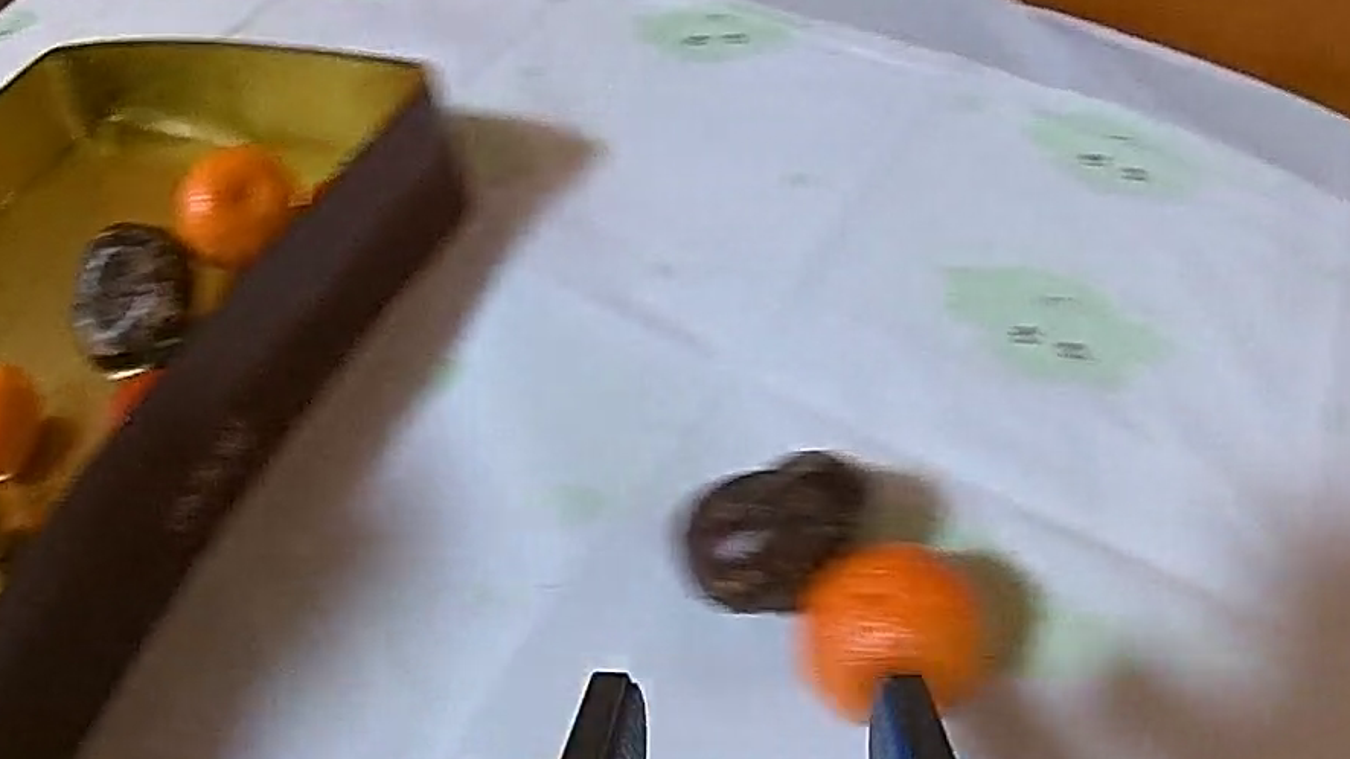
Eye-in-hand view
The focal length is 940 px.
(1) Would the dark wrinkled fruit at (762,531) go between two walls 7 cm apart? (yes/no)
Solution: Yes.
(2) how far away is the orange at (890,607) from the camera in this shot
(Unit: centimetres)
Solution: 18.7
(3) Depth of the dark wrinkled fruit at (762,531) from the viewer in centimetres?
Solution: 19.9
